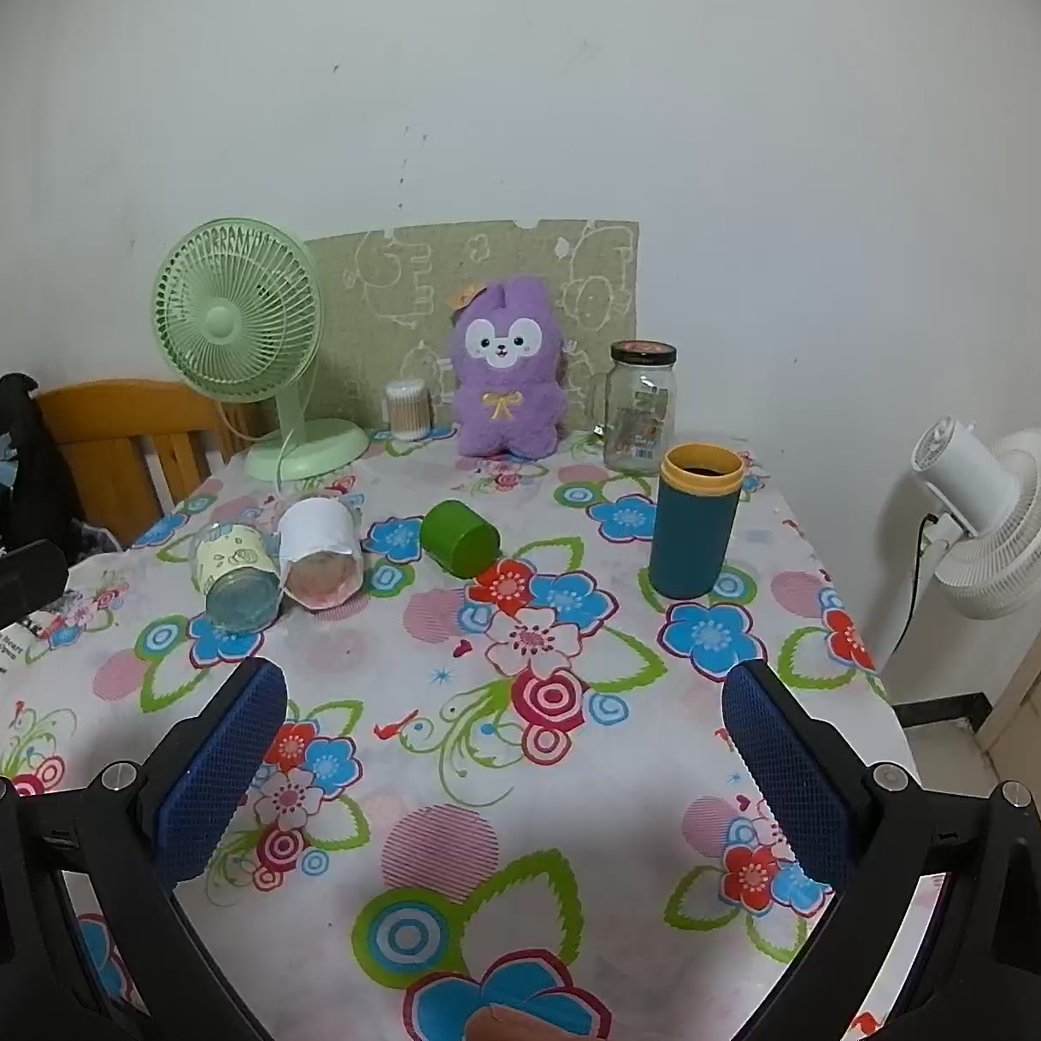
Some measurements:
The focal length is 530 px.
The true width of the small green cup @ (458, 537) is 6.6 cm.
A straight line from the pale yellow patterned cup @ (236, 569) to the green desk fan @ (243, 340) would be 28.3 cm long.
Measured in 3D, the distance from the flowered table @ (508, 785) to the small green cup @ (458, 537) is 19.8 cm.
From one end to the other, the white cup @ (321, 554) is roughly 8.9 cm.
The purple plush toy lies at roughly 58.9 cm from the camera.
